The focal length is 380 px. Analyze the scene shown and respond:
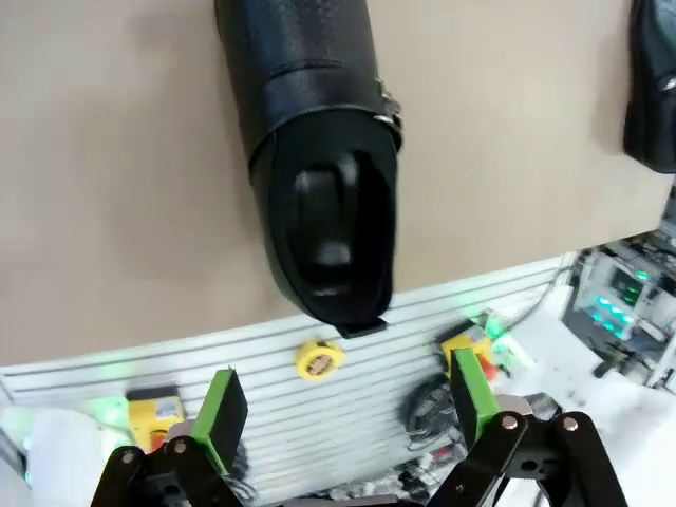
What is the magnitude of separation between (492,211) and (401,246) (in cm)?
10.1

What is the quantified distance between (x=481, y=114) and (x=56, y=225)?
32.2 cm

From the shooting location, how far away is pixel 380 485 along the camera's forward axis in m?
0.799

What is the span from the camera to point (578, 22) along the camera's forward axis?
271 mm

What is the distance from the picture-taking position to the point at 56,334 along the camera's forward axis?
0.230 m

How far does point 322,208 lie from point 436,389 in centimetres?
57.0

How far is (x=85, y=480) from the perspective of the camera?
13.51 inches

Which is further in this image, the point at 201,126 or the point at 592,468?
the point at 201,126

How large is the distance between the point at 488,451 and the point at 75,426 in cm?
52.4

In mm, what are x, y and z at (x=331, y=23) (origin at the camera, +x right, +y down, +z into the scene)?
(-4, -108, 154)

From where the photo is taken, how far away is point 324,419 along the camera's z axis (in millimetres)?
622

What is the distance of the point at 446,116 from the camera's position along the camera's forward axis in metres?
0.271

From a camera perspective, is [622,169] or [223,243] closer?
[223,243]

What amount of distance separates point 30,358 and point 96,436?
248mm

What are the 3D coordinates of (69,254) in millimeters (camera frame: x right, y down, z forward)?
(-180, -4, 210)

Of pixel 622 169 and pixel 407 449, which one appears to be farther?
pixel 407 449

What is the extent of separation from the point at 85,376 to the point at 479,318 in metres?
0.627

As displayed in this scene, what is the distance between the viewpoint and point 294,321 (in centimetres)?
49.3

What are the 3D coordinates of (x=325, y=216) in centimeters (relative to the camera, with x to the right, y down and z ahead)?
(-0.8, -2.3, 20.3)

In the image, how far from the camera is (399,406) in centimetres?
68.8

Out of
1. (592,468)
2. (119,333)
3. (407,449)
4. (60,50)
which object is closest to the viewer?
(592,468)

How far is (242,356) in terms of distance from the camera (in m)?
0.489

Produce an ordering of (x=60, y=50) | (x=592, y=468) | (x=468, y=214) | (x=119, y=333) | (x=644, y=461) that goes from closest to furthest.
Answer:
(x=592, y=468), (x=60, y=50), (x=119, y=333), (x=468, y=214), (x=644, y=461)
